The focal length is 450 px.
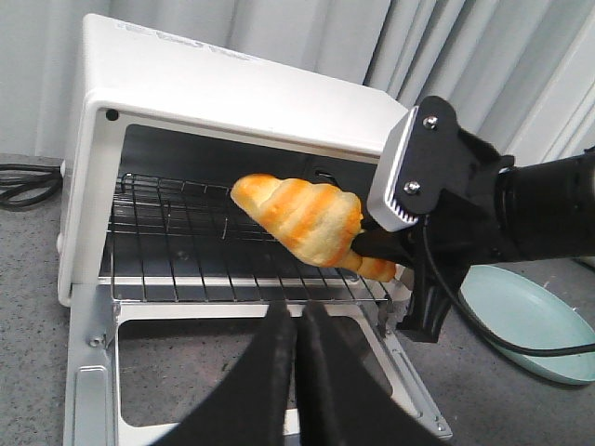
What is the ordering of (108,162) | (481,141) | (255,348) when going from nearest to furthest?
1. (255,348)
2. (481,141)
3. (108,162)

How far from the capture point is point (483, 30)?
0.747 m

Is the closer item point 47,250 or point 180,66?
point 180,66

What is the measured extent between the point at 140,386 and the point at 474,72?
73.6 cm

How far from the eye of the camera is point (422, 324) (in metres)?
0.267

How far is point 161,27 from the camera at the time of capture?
55.5 cm

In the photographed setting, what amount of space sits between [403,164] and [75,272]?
0.863 ft

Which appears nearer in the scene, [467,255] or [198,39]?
[467,255]

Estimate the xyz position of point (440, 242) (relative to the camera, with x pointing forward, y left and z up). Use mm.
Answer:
(282, -87, -24)

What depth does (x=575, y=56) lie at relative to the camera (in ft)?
2.881

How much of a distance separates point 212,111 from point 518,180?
20.1 cm

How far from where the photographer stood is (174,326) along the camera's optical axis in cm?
40.7

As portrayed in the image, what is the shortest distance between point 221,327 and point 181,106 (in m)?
0.215

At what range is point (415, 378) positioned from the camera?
41.1 centimetres

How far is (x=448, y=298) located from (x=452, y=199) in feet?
0.196

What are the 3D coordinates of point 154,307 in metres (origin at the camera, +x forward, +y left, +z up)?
(0.369, 0.116, -0.084)

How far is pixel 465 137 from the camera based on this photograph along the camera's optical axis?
0.878 ft

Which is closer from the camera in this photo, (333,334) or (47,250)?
(333,334)

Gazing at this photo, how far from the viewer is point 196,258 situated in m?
0.448

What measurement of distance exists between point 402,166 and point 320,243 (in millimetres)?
130

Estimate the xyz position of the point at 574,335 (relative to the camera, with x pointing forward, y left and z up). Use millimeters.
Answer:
(599, -360, -174)

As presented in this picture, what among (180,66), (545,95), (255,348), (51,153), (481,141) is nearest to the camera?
(255,348)

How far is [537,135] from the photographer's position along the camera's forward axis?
0.964 metres
